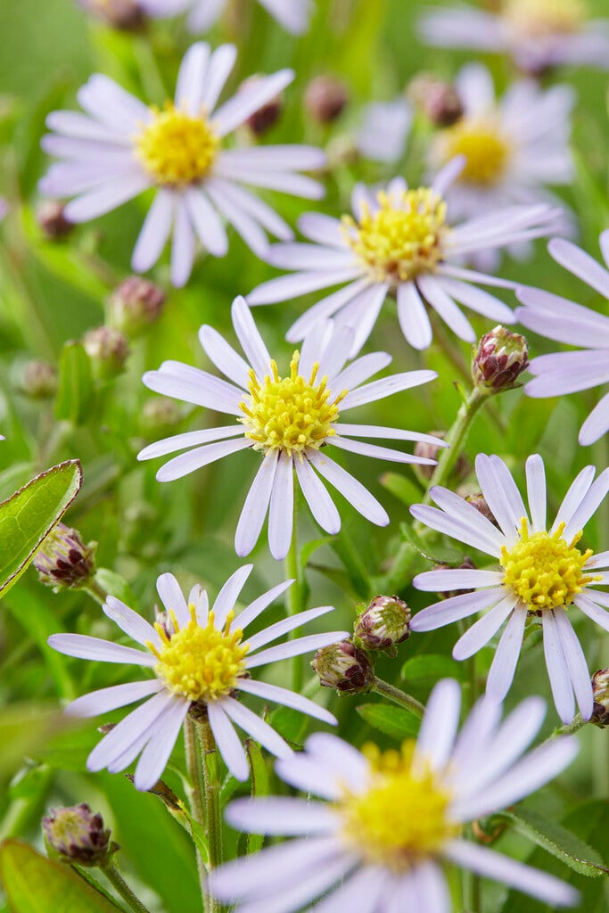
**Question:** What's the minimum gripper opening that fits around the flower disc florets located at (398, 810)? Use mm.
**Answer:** 11 mm

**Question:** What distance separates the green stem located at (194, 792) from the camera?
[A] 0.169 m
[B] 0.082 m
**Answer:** A

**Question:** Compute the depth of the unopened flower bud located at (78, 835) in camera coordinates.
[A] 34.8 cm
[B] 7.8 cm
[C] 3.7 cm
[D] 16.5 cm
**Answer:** D

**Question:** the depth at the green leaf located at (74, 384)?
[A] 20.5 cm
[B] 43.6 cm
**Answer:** A

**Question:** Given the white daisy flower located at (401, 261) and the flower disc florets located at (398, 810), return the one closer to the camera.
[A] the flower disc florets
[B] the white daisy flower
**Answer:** A

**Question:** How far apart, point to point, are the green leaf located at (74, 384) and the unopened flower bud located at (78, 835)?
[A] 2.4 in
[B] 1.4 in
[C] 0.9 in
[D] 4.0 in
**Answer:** A

